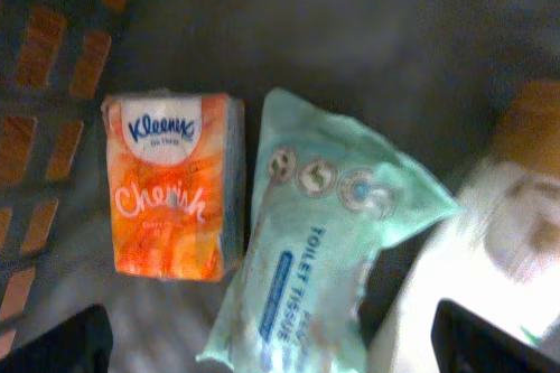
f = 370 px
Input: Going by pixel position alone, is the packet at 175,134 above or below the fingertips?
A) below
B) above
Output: B
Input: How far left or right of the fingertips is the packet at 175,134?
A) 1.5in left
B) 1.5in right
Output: A
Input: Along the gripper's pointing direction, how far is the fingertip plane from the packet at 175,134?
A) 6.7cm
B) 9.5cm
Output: A
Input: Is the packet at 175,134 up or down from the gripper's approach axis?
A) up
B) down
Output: A
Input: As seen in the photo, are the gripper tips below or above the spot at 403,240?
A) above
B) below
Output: B
